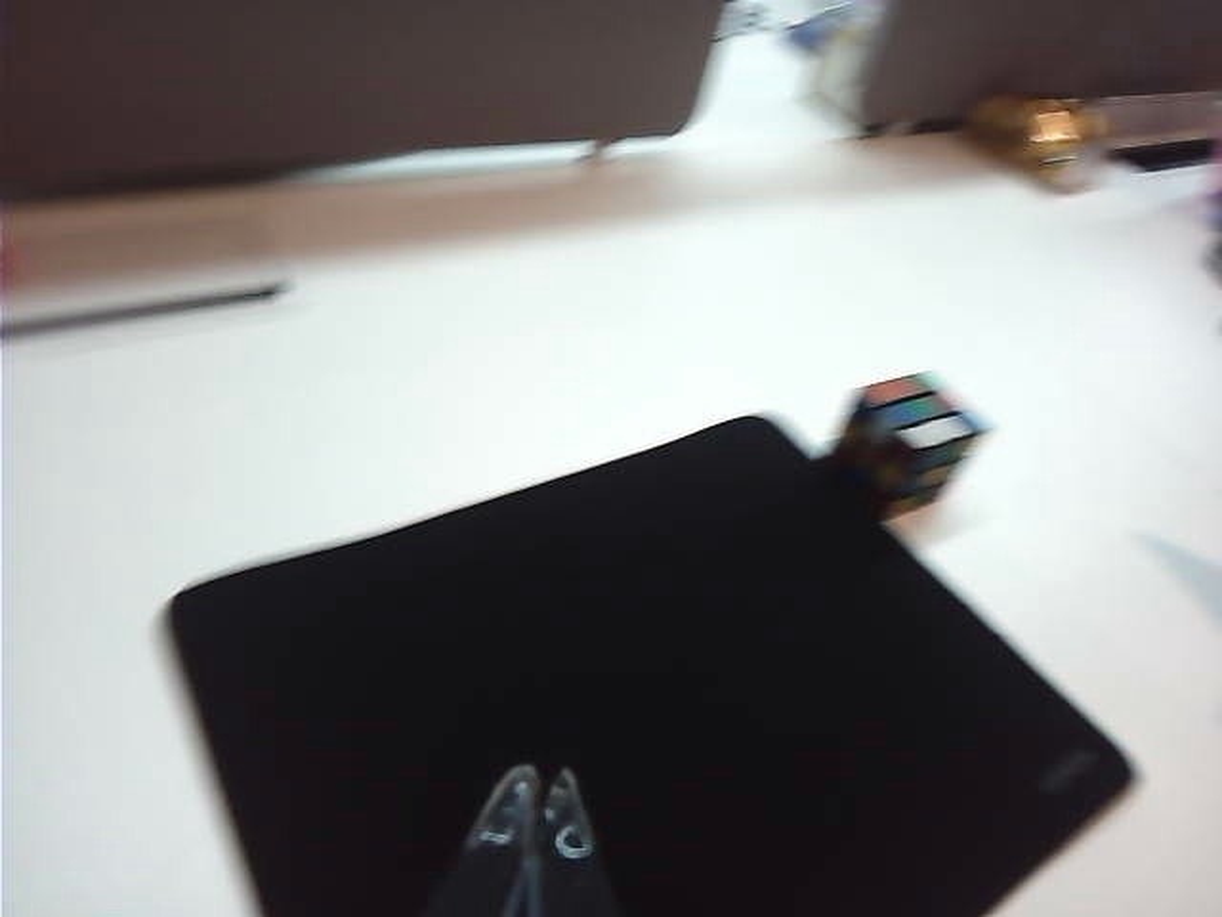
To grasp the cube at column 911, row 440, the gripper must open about 8 cm.
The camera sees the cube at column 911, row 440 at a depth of 48 cm.
